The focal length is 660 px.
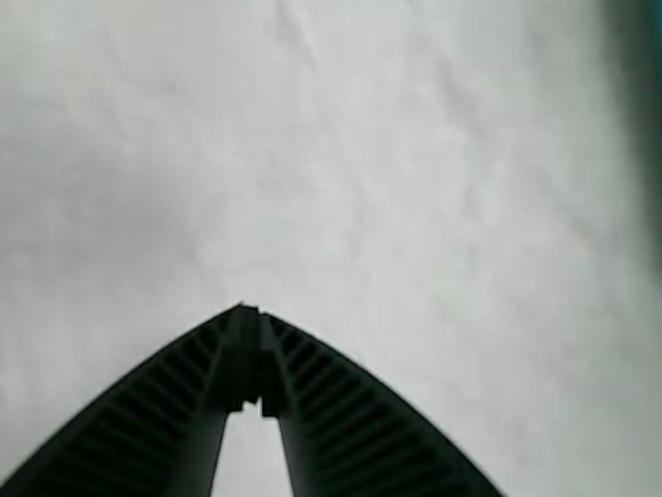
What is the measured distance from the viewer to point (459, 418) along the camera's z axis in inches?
6.43

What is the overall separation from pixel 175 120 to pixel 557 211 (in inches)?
3.49

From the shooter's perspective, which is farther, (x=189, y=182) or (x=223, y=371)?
(x=189, y=182)

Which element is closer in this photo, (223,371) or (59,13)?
(223,371)

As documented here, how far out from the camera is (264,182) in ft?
0.494

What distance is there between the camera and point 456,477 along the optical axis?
8.8 centimetres

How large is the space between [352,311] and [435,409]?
0.104 ft

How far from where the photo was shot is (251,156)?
149 millimetres

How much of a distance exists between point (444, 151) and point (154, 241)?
2.75 inches

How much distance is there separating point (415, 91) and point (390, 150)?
1.4cm

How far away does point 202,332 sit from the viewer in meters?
0.120

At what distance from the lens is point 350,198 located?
151 millimetres

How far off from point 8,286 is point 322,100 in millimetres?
88

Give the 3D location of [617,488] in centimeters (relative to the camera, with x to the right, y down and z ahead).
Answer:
(6.9, 5.8, 16.7)

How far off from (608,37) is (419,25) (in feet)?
0.130

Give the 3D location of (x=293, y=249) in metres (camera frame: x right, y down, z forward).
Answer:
(-0.009, 0.000, 0.154)

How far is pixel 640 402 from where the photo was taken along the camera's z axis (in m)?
0.162

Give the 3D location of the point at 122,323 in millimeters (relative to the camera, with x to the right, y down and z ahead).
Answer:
(-51, 18, 158)

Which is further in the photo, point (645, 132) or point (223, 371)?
point (645, 132)

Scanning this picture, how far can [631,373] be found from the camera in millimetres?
160

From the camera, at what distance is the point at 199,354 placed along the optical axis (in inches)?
4.50
